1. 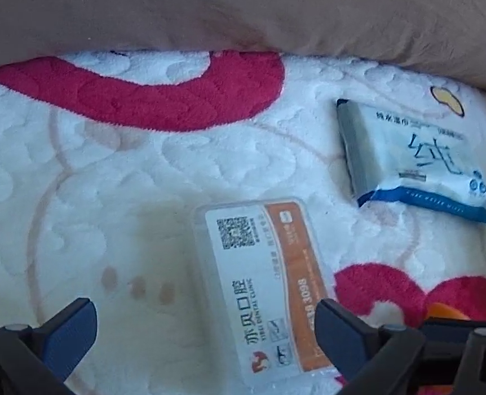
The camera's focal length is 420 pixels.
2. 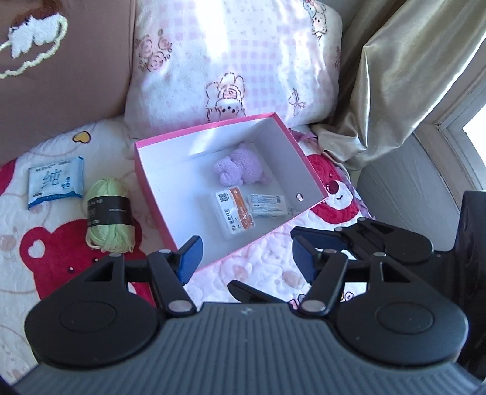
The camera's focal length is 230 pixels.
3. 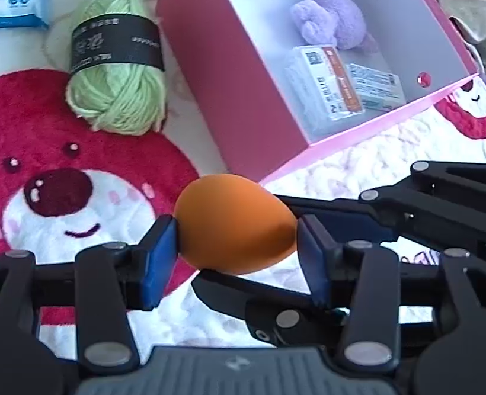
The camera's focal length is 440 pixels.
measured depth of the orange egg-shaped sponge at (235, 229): 147 mm
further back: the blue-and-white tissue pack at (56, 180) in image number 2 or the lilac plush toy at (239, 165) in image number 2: the lilac plush toy
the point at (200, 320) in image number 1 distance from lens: 184 mm
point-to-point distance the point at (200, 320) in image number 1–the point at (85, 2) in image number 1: 172 mm
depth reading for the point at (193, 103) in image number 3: 392 mm
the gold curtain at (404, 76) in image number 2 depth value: 481 mm
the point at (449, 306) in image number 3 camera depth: 79 mm
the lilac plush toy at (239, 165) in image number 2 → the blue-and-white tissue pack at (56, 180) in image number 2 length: 349 mm
